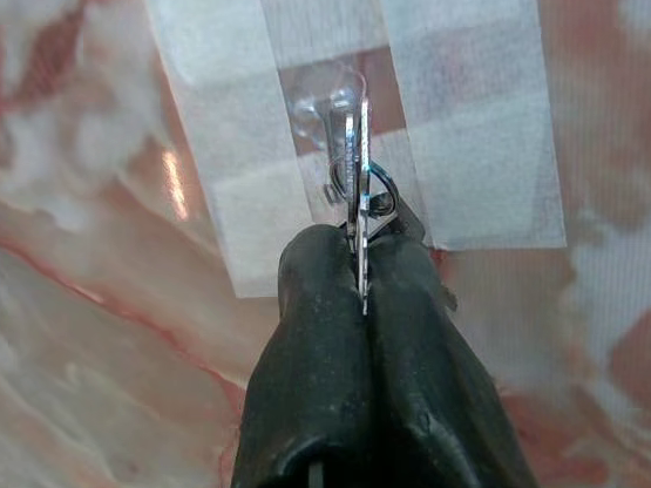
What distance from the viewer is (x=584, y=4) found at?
103 millimetres

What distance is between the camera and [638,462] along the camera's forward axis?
0.474 feet

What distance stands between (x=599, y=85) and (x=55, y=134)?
0.530 ft

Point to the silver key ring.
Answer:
[360, 200]

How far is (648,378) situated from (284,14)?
141mm

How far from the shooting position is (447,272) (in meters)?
0.136

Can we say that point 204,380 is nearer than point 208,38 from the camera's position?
No

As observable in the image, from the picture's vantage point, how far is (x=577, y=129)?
113 mm

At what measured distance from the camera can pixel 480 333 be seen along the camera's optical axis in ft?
0.465

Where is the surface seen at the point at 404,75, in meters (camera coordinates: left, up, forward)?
(-0.020, 0.042, 0.119)

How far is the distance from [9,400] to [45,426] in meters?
0.021

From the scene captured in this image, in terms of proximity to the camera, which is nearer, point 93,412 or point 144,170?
point 144,170

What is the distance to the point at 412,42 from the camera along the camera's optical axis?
0.116m

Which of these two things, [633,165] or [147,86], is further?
[147,86]

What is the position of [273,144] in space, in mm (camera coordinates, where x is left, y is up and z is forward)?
(15, 29, 136)

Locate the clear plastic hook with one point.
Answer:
[334,117]

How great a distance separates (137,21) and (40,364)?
15.8cm

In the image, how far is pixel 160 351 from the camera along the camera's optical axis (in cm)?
18.3

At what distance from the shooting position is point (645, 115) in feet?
0.356
